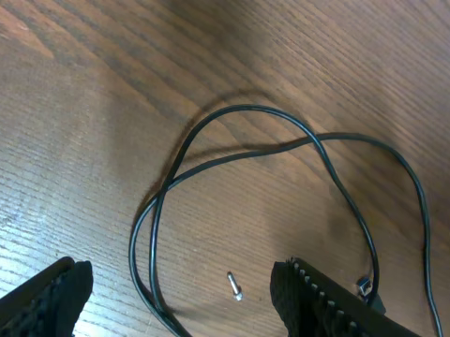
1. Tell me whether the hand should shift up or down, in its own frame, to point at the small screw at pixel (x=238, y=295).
It's down in the gripper's frame.
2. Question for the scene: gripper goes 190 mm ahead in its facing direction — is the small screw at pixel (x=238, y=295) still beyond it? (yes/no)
No.
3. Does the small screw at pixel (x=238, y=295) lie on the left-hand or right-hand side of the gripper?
Right, judging by the image.
